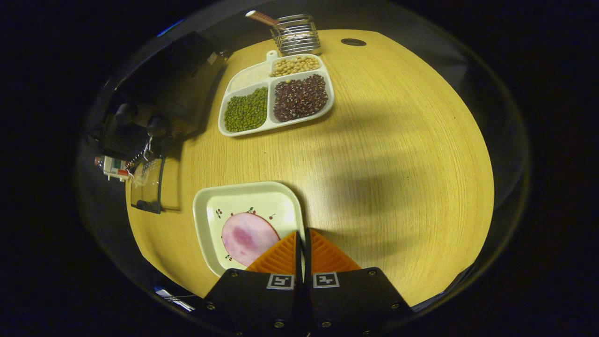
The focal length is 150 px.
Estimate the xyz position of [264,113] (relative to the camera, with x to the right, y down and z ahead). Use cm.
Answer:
(-4.3, -7.9, 16.5)

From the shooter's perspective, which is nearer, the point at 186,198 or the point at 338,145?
the point at 338,145

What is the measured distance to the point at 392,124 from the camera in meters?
0.142

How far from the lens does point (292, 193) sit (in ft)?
0.453

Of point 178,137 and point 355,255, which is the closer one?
point 355,255

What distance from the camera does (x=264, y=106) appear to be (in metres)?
0.167

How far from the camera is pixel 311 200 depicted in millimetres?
148

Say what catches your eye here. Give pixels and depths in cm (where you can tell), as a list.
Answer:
- wire rack (295, 33)
- square white plate (234, 199): 16.5 cm
- table (397, 163): 13.4 cm
- oven (173, 79)

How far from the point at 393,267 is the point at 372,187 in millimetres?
111

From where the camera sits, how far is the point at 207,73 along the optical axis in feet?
0.612

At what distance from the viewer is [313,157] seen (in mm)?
156

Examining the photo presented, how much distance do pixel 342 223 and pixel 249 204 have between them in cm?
10.2

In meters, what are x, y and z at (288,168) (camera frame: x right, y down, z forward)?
(-0.013, -0.004, 0.160)

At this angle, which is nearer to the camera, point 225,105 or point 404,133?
point 404,133

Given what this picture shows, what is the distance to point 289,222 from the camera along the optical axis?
14.6 centimetres

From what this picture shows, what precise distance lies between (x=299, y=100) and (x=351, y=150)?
8.9 centimetres

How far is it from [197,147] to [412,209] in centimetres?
31.3

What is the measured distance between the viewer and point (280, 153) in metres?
0.166
